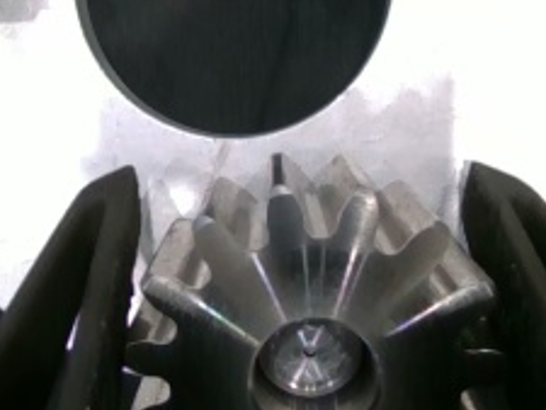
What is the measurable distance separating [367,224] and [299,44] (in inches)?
1.72

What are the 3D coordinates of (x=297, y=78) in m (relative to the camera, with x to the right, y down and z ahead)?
(0.004, -0.021, 0.133)

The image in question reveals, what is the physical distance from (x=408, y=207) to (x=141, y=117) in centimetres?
4.7

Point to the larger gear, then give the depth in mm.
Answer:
(306, 374), 103 mm

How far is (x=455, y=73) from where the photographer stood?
0.414 ft

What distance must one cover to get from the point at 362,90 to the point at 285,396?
0.051 metres

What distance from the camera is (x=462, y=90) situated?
12.7cm

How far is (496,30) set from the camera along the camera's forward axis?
12.5 centimetres

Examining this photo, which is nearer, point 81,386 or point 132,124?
point 81,386

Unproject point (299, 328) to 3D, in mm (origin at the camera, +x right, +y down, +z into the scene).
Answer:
(3, 16, 102)

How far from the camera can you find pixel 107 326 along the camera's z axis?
0.294 ft

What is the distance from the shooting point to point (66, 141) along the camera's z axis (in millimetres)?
129

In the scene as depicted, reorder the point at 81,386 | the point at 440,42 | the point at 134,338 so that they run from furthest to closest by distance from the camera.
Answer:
1. the point at 440,42
2. the point at 134,338
3. the point at 81,386

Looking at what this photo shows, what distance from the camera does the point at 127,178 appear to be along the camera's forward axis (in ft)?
0.405

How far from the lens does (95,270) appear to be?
9.8 centimetres

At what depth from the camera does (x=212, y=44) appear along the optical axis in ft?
0.437

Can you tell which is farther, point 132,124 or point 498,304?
point 132,124
